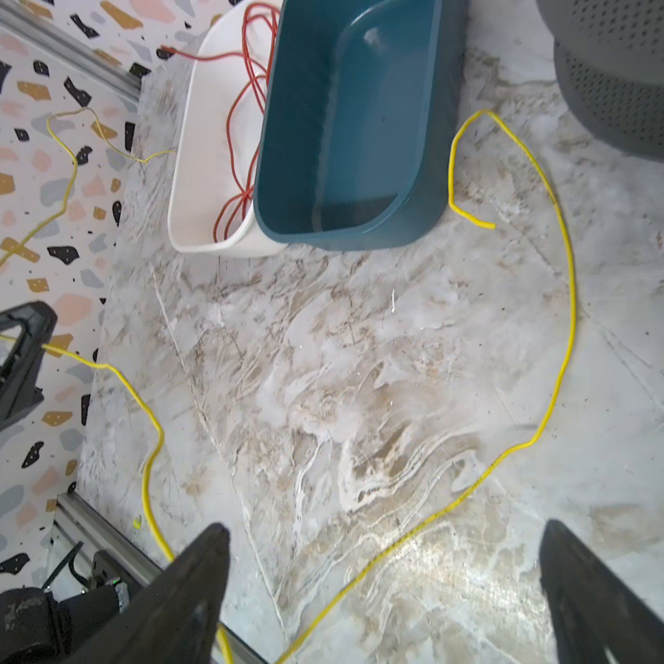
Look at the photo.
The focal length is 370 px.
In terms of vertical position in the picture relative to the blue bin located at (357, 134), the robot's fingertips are further down.
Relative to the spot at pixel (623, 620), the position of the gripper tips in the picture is higher.
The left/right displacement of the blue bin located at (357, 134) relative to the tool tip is 2.0 centimeters left.
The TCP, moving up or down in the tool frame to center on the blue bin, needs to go 8.2 centimeters up.
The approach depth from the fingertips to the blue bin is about 32.1 centimeters.
